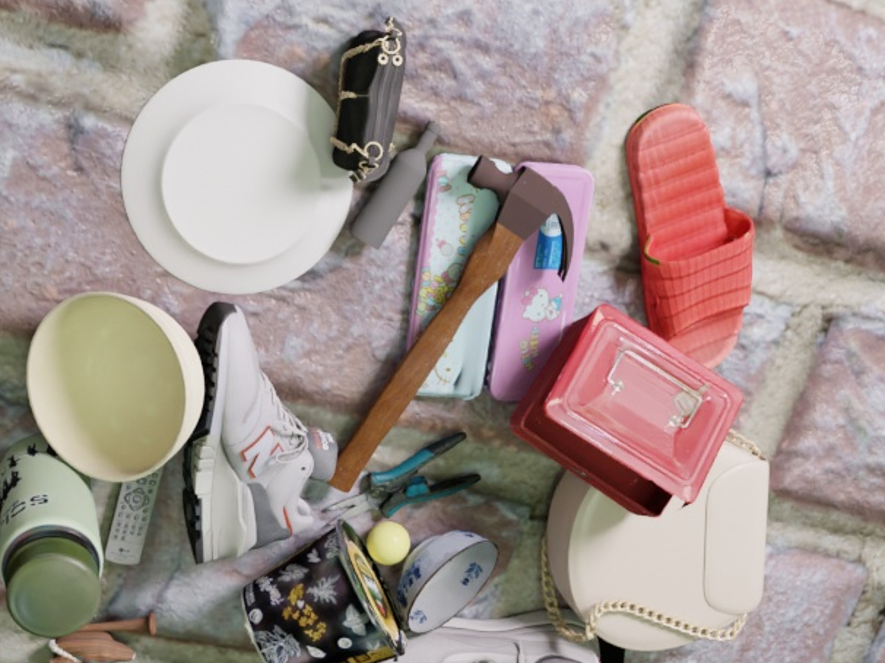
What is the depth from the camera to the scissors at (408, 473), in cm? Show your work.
Edges: (359, 482), (466, 437)
Actual size across the view: about 10.7 cm
Size in the image = sqrt((466 - 359)^2 + (482 - 437)^2) = 116 px
Focal length: about 1340 px
Depth = focal length * actual size / size in the image = 1340 * 10.7 / 116 = 123.6 cm
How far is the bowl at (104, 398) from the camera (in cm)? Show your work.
Edges: (115, 292), (115, 482)
Actual size across the view: about 15.3 cm
Size in the image = 482 - 292 = 190 px
Depth = focal length * actual size / size in the image = 1340 * 15.3 / 190 = 107.9 cm
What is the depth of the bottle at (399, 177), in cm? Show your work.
Edges: (438, 125), (359, 242)
Actual size across the view: about 11.7 cm
Size in the image = sqrt((438 - 359)^2 + (242 - 125)^2) = 141 px
Depth = focal length * actual size / size in the image = 1340 * 11.7 / 141 = 111.2 cm
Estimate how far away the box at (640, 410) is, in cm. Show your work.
Edges: (547, 358), (713, 464)
Actual size across the view: about 17.1 cm
Size in the image = sqrt((713 - 547)^2 + (464 - 358)^2) = 197 px
Depth = focal length * actual size / size in the image = 1340 * 17.1 / 197 = 116.3 cm
